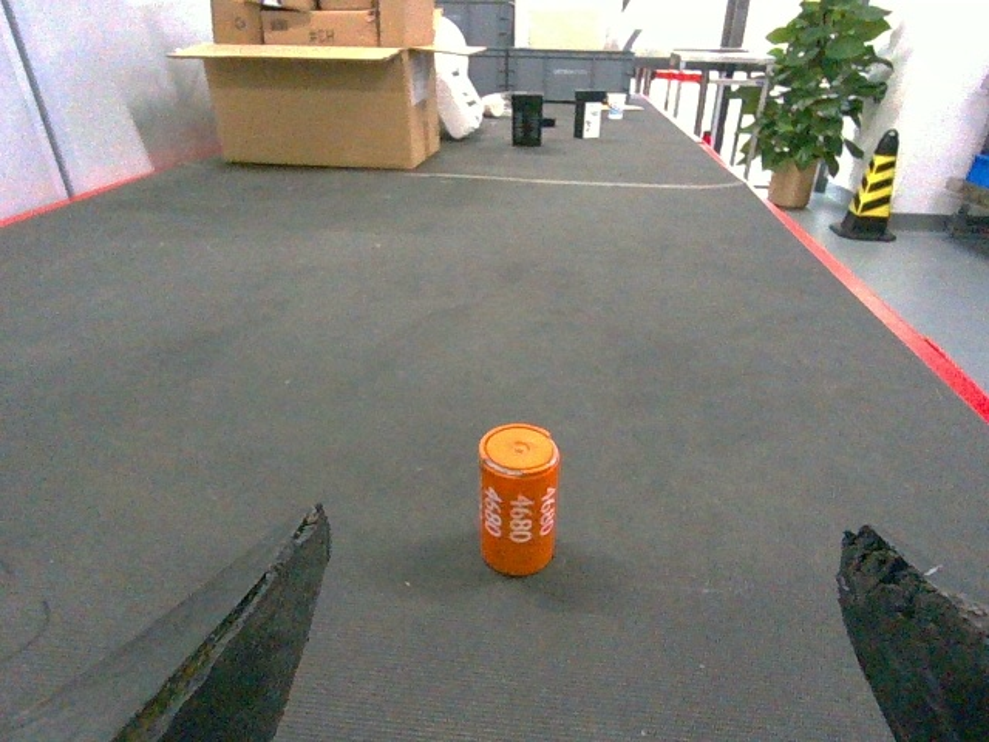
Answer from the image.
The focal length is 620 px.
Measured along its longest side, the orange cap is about 90 millimeters.
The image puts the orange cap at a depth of 335 millimeters.
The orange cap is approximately 43 millimeters in width.
